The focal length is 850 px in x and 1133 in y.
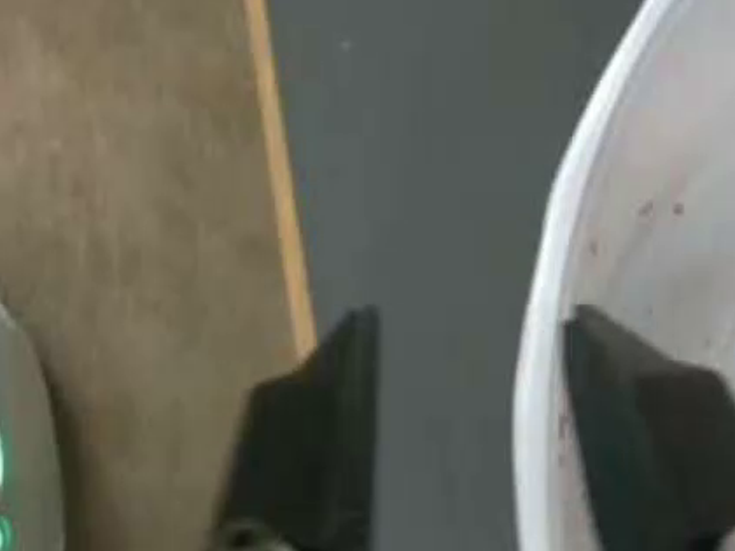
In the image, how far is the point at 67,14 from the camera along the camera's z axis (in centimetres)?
116.1

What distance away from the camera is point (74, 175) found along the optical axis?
3.691 feet

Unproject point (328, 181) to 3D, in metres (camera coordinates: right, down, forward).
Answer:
(-0.012, -0.022, 0.270)

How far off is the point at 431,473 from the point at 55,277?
37.41 inches

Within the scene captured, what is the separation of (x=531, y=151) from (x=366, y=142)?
0.172 ft

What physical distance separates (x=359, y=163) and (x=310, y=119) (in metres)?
0.019

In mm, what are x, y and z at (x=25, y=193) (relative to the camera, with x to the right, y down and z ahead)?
(-444, -80, 1124)

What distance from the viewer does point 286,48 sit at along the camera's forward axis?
280 mm

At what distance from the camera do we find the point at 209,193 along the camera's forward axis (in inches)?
43.90

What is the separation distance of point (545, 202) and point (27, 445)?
76.7 centimetres

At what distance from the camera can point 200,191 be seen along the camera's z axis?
111.6 cm

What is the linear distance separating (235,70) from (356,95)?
89.7cm

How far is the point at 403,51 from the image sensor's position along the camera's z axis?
27.7cm

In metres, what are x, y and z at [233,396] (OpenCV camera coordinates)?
(-0.166, 0.114, 1.067)

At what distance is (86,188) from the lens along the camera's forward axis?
1122 millimetres

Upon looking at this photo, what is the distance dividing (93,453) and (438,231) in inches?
35.25

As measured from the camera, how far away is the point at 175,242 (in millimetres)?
1105

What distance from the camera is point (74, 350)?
1.088 meters
